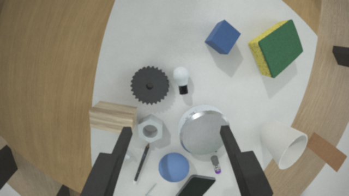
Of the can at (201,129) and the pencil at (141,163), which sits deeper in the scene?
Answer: pencil
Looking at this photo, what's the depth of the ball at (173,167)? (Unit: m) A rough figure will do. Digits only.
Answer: 0.21
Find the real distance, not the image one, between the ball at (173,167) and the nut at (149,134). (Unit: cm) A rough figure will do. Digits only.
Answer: 7
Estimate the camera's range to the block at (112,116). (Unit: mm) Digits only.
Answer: 184
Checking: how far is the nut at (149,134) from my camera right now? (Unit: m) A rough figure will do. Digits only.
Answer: 0.23
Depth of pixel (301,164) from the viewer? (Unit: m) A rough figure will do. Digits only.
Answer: 1.52
